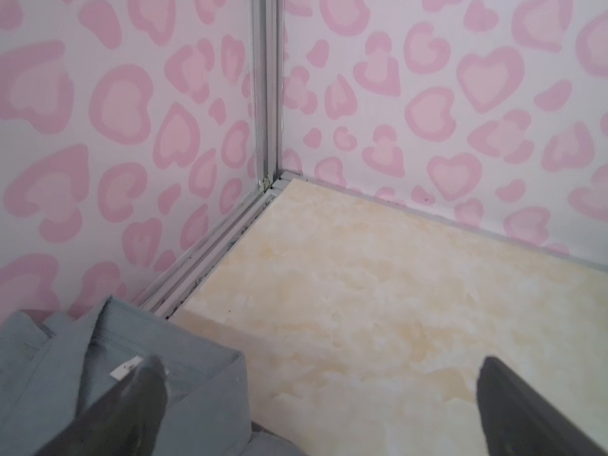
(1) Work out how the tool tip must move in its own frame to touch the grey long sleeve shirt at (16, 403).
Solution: Left by 19.4 centimetres; down by 12.2 centimetres; forward by 7.1 centimetres
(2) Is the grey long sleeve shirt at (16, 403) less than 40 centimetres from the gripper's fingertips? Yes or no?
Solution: Yes
